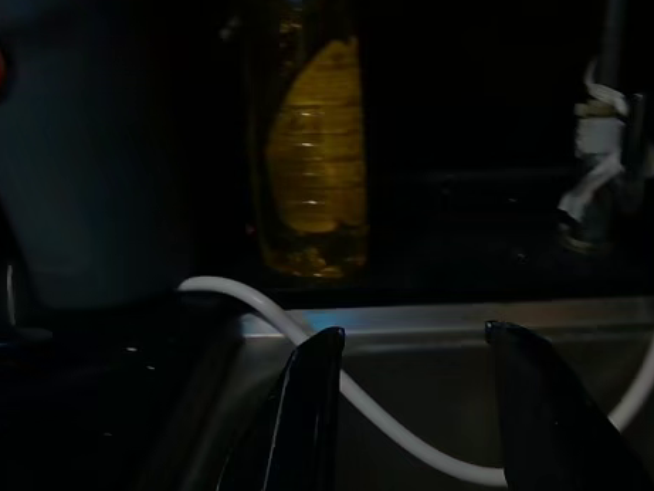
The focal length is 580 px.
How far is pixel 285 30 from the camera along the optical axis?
0.374 metres

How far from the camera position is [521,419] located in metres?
0.085

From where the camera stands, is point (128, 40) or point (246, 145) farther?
point (246, 145)

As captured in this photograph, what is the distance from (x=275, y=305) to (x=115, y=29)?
19.0 cm

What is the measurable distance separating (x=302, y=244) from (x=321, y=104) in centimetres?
10.0

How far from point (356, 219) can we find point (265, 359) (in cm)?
11.8

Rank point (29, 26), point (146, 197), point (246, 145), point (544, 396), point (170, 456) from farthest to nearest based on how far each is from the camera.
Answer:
point (246, 145) > point (146, 197) > point (29, 26) > point (170, 456) > point (544, 396)

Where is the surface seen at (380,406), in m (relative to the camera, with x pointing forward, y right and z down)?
(0.383, 0.037, 0.109)

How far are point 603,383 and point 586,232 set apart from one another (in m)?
0.105

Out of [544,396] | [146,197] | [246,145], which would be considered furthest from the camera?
[246,145]

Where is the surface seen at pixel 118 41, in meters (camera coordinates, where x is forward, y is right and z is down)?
(0.343, -0.120, -0.117)

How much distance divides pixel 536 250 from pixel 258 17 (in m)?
0.251

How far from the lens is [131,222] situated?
1.219 feet

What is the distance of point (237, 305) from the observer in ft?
1.300

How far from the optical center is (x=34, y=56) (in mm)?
326

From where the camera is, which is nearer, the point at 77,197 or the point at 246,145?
the point at 77,197

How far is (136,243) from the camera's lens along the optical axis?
0.376m

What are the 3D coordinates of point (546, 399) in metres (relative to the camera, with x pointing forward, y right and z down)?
(0.077, 0.031, 0.021)

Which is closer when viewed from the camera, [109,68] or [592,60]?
[109,68]

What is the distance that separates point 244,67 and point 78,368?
0.708 feet

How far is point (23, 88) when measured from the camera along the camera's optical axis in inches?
13.03

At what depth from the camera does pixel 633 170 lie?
34.2 cm

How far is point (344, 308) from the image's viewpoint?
39.9cm
